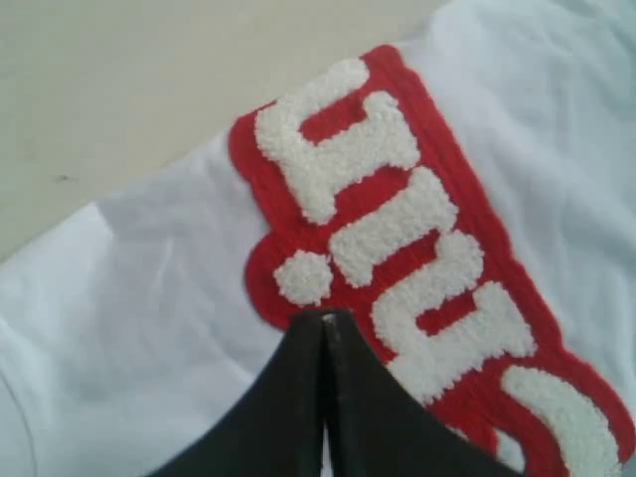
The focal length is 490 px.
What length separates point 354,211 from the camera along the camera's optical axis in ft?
0.637

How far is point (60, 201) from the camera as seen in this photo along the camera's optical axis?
0.567 feet

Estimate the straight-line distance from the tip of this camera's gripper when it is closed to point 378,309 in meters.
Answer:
0.073

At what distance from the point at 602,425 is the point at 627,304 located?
49 mm

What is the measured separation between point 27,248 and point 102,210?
27mm

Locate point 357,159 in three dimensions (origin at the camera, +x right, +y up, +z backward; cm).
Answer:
(1.7, 2.3, -19.7)

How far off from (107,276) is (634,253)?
207mm

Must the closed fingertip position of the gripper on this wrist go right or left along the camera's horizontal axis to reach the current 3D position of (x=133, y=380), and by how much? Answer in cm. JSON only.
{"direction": "left", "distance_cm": 6.5}

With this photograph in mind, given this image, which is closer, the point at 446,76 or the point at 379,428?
the point at 379,428

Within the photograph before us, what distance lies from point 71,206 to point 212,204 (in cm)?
4.8

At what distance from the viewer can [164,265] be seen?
0.178 metres

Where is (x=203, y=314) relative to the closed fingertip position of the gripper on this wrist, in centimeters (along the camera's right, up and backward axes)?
(-4.3, -0.3, -5.8)

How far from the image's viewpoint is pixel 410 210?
197 millimetres

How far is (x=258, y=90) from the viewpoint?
0.634 feet

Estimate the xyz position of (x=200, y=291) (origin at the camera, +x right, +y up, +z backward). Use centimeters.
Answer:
(-4.2, -2.7, -17.9)

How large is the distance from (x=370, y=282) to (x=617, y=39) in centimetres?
16.3

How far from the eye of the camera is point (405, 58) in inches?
8.17

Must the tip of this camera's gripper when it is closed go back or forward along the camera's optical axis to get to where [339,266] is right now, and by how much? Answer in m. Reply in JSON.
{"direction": "forward", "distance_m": 0.070}

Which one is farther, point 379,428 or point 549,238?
point 549,238

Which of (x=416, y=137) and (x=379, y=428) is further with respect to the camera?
(x=416, y=137)

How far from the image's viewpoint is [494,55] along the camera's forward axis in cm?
21.6

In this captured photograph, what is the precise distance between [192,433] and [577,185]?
0.181m

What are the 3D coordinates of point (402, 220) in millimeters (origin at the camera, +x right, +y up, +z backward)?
(35, -1, -196)

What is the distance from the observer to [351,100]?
0.201m

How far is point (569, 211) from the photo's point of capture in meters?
0.205
